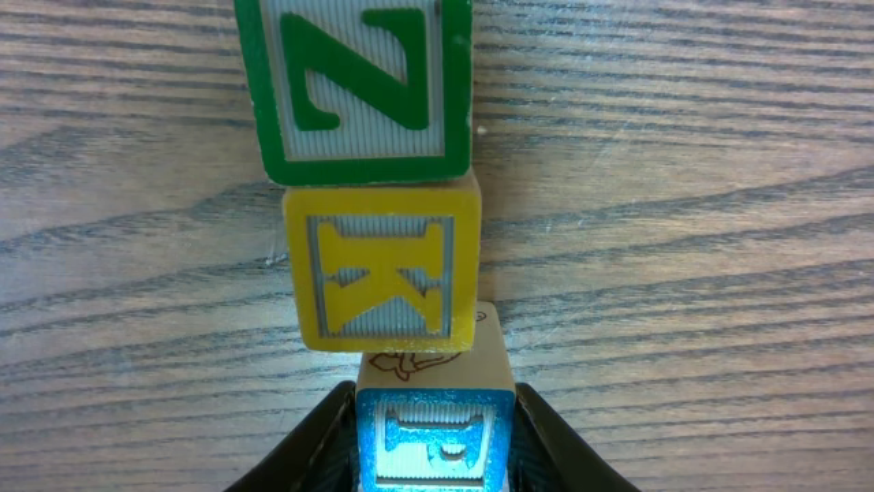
To line the gripper up with the yellow block at (384,239), it needs to move 0.7 cm to the left.
The three-part move needed to put the fingertips on the green block at (359,66) is 0.9 cm to the left, 6.8 cm up and 0.9 cm back.
Aiming the end effector at the yellow block at (384,239) requires, in the camera image, a move up.
